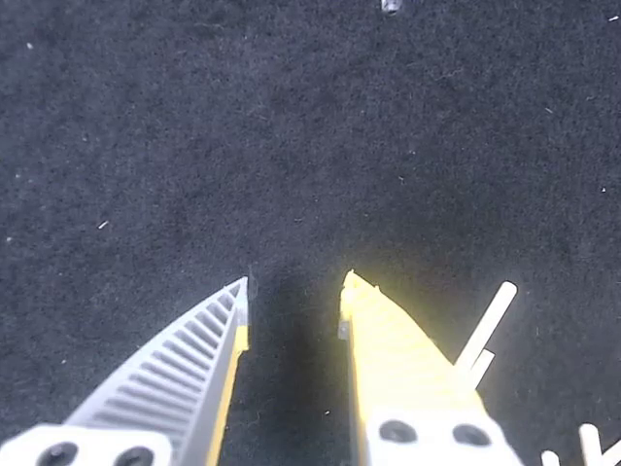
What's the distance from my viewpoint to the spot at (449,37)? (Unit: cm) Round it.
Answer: About 15 cm.
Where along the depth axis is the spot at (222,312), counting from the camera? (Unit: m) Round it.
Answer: About 0.11 m.
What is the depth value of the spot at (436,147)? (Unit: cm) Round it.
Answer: About 16 cm.
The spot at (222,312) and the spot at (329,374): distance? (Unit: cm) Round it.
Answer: About 6 cm.
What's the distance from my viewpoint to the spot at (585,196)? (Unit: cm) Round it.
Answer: About 17 cm.
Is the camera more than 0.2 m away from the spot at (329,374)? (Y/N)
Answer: N.
